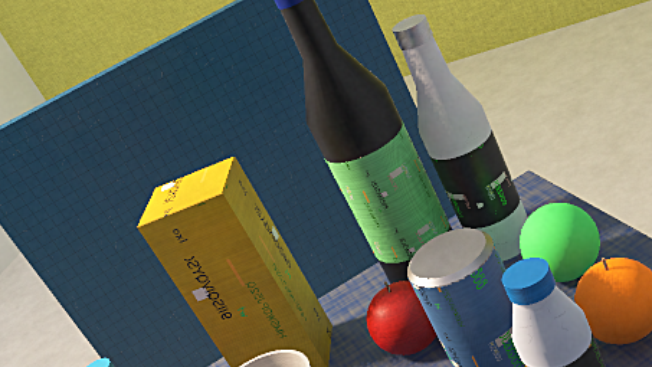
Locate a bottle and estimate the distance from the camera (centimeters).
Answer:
(361, 137), 78.4 centimeters

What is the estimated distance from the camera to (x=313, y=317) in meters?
0.832

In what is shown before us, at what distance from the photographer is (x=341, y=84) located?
30.60 inches

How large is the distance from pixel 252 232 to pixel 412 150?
6.28 inches

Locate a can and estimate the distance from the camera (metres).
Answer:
[471,313], 0.636 metres

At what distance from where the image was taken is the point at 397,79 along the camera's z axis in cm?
127.3

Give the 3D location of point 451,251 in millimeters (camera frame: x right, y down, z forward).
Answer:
(89, 48, 653)

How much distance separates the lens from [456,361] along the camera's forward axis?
669mm

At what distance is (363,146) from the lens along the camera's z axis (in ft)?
2.584

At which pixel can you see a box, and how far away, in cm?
(235, 266), 77.3 cm

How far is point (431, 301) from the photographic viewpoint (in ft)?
2.106

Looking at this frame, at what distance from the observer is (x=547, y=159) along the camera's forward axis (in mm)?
2619

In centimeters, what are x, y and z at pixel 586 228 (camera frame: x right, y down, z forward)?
(21.1, 3.6, 73.5)

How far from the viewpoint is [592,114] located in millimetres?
2729
